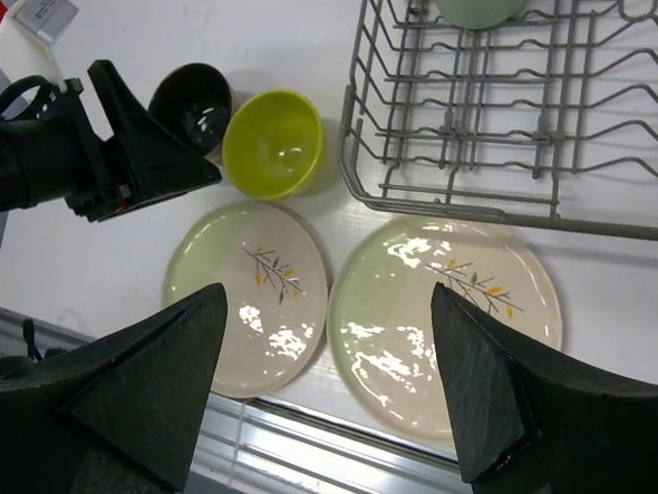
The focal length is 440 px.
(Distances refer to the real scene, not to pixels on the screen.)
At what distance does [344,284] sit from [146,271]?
265 millimetres

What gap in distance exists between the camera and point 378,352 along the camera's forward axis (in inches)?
16.55

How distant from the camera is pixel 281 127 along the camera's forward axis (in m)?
0.471

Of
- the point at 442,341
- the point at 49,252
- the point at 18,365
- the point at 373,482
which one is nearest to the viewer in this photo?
the point at 442,341

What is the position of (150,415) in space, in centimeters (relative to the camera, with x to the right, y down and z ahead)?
(-3.8, 3.6, 9.5)

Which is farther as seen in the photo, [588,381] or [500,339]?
[500,339]

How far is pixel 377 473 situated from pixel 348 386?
0.084 metres

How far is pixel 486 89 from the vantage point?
0.413 meters

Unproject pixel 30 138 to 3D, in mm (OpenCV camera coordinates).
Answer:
(-195, -71, 289)

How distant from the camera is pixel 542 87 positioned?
393 millimetres

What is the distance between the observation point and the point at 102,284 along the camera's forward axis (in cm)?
57.8

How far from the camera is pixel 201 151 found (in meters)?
0.520

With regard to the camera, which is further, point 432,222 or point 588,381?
point 432,222

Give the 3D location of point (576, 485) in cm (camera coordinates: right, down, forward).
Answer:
(3.5, 3.4, 6.1)

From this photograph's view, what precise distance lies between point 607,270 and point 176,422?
370mm

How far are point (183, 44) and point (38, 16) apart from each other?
11.57 inches

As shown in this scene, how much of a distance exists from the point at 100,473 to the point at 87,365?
0.74 inches

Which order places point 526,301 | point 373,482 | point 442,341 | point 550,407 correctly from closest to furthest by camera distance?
point 550,407 → point 442,341 → point 526,301 → point 373,482

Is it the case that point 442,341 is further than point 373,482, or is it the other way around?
point 373,482

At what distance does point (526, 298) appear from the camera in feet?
1.229

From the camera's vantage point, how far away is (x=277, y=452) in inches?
17.87

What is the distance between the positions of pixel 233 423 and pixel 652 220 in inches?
17.54

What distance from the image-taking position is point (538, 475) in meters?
0.069
